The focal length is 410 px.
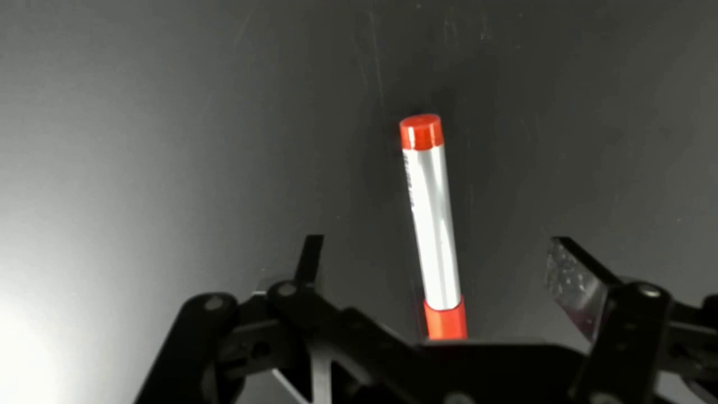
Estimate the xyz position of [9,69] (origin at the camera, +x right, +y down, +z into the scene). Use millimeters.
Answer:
(-124, -47, 145)

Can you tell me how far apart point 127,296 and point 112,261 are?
20mm

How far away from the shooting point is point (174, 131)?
6.33 inches

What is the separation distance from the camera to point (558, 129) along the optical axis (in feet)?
0.59

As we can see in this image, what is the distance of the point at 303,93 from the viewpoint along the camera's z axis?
0.525ft

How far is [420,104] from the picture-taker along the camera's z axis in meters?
0.17

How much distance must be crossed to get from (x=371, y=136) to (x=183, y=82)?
0.07 metres

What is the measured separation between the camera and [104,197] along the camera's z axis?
0.554 feet

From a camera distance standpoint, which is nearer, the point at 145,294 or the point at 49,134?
the point at 49,134

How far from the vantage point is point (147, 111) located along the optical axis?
156mm

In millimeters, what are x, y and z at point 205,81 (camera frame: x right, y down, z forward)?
(-58, -46, 154)

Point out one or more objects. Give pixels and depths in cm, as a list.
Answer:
- marker [433, 224]: 17.8 cm

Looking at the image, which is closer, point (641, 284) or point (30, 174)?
point (641, 284)

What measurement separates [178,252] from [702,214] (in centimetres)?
25.8

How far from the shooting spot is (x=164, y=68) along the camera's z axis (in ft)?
0.49

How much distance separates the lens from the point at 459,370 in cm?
8.0

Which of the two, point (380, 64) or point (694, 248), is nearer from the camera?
point (380, 64)

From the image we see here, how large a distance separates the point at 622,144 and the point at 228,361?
7.32 inches
